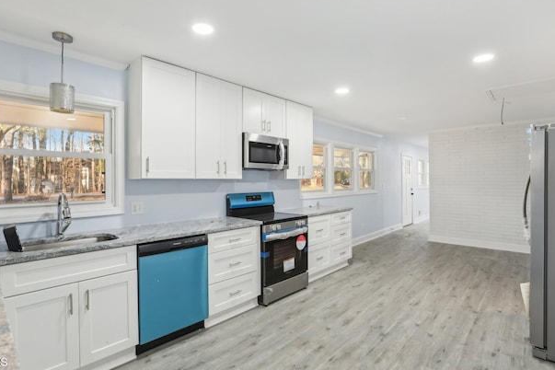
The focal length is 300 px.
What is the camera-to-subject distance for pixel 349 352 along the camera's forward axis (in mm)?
2413

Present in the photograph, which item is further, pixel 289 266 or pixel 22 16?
pixel 289 266

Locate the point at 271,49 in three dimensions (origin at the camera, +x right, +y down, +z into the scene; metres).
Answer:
(-0.05, -1.14, 2.52)

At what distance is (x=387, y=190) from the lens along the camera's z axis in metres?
7.48

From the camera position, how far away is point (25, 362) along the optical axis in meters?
1.78

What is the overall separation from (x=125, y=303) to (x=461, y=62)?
3.49 meters

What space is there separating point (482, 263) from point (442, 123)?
102 inches

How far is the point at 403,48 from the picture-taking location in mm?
2501

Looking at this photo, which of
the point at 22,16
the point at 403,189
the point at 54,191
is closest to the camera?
the point at 22,16

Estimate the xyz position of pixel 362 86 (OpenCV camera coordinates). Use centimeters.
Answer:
(98, -114, 353)

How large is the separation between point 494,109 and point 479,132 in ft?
5.01

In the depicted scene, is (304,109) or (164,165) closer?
(164,165)

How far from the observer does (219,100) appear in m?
3.20

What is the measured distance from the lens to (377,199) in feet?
23.0

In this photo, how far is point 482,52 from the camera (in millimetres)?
2586

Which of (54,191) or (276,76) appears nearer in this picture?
(54,191)

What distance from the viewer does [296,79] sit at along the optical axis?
3.26 m

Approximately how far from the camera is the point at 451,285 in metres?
3.88

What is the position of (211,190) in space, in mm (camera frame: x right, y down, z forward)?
(-764, 57, 3448)

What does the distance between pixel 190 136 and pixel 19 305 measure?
181 centimetres

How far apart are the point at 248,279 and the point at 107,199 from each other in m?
1.55

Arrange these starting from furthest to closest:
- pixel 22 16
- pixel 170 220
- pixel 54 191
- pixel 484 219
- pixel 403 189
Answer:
1. pixel 403 189
2. pixel 484 219
3. pixel 170 220
4. pixel 54 191
5. pixel 22 16

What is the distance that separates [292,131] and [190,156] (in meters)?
1.63
